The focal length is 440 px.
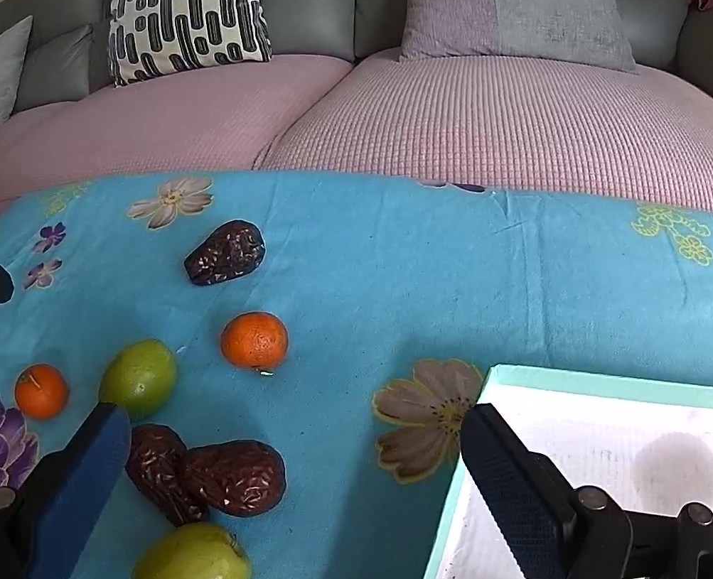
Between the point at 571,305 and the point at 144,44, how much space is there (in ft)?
2.925

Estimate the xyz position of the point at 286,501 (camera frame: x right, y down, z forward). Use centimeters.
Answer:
(-2.8, 9.4, 17.6)

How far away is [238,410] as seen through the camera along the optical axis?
0.214m

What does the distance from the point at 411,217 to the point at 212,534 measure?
246 mm

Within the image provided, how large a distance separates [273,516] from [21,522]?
0.132m

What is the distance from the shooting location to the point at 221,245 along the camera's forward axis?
27.0 centimetres

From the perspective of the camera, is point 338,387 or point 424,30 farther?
point 424,30

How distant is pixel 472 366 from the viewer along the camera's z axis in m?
0.222

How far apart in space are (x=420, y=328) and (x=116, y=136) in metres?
0.567

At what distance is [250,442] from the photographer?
0.173 metres

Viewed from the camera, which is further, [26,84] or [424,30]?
[26,84]

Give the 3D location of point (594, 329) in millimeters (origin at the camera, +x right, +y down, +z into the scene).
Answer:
(139, 23, 225)

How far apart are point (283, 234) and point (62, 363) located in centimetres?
18.4

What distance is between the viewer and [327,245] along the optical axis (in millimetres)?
302

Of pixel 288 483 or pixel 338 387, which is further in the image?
pixel 338 387

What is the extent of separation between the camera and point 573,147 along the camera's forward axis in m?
0.381

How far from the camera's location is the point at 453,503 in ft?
0.464

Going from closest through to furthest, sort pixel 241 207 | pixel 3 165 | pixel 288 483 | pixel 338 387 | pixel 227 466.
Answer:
pixel 227 466 → pixel 288 483 → pixel 338 387 → pixel 241 207 → pixel 3 165

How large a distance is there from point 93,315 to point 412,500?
0.809 ft

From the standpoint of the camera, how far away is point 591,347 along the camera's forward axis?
217mm

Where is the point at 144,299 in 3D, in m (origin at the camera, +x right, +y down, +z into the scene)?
(-0.148, 0.007, 0.280)

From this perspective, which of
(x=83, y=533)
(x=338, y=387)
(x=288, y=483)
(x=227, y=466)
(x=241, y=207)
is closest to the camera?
(x=83, y=533)

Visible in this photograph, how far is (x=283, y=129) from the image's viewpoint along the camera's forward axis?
575 millimetres
